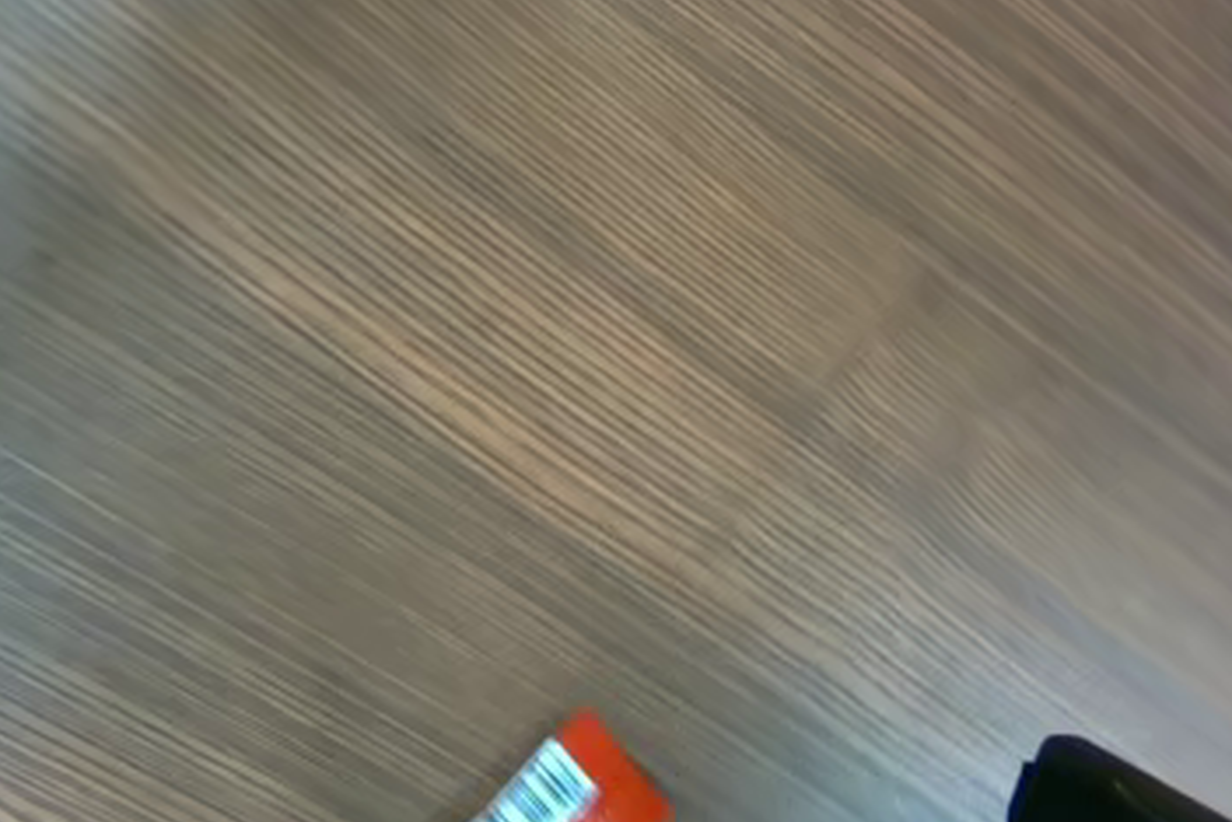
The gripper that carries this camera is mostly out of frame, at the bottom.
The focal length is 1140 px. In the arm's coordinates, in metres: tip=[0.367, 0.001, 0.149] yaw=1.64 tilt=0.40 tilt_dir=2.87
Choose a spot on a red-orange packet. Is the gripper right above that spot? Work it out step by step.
Red-orange packet: at (572, 820)
Spot straight below the gripper: (352, 497)
Gap right in the image ~ 0.050 m
Gap up in the image ~ -0.076 m
Image right, in the arm's axes = (cos(yaw), sin(yaw)) = (cos(1.64), sin(1.64)) = (-0.069, 0.998)
Image up, in the arm's axes = (-sin(yaw), cos(yaw)) = (-0.998, -0.069)
Move = gap right * image right + gap up * image up = 0.050 * (-0.069, 0.998) + (-0.076) * (-0.998, -0.069) = (0.072, 0.055) m
Goal = tip + move = (0.367, 0.001) + (0.072, 0.055) = (0.439, 0.056) m
Length of the move = sqrt(0.072**2 + 0.055**2) = 0.091 m
Lined up (within 0.02 m)? 0.091 >= 0.02, so no
